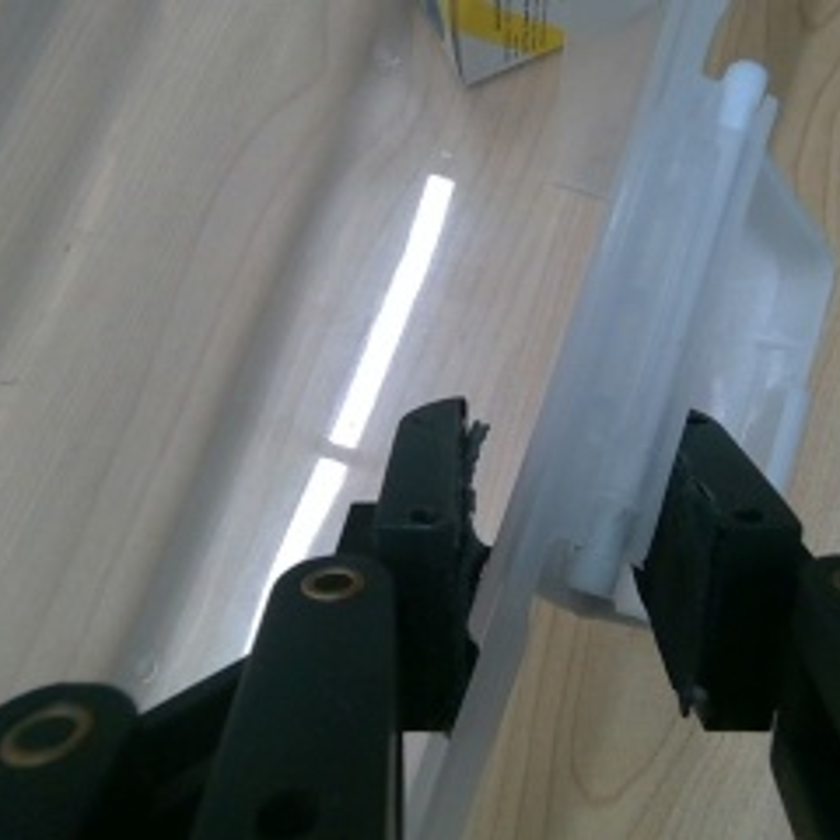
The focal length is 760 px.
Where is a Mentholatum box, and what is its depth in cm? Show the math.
Pixel: (502, 43)
Edges: (446, 42), (561, 42)
Apparent size = 561 - 446 = 115 px
True size ≈ 3.0 cm
Distance from the camera = focal length · true size / apparent size = 760 · 3.0 / 115 = 19.8 cm
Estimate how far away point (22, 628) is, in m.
0.18
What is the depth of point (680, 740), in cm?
16.8
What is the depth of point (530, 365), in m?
0.18
